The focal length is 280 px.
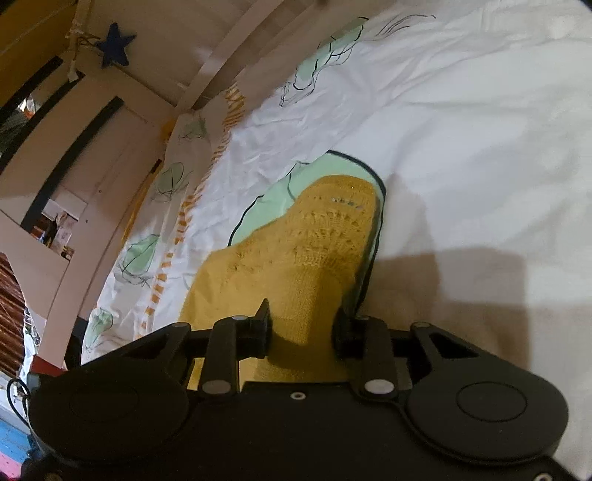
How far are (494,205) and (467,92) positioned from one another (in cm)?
8.1

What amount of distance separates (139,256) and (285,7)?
2.786 feet

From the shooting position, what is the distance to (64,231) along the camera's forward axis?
740mm

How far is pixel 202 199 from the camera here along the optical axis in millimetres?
543

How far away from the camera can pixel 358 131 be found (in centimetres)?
19.1

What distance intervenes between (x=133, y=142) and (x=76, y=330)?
760 mm

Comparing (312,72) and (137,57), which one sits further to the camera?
(137,57)

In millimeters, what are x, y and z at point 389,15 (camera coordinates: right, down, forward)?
(144, -365, 311)

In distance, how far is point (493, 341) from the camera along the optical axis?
2.97 inches

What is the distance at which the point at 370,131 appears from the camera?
0.591ft

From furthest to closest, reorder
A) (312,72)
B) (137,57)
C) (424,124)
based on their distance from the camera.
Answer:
1. (137,57)
2. (312,72)
3. (424,124)

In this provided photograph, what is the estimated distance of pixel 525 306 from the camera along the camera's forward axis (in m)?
0.071

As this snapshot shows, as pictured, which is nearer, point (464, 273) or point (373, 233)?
point (464, 273)

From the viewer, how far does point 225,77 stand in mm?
885

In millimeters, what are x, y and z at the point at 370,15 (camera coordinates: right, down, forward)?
(136, -436, 382)

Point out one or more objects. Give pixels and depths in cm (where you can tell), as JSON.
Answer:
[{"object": "garment", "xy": [326, 236]}, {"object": "blue star", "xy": [114, 44], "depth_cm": 72.4}, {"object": "sheet", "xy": [462, 110], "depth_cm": 12.4}]

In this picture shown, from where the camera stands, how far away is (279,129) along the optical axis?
1.306 feet

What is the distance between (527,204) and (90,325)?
0.804m
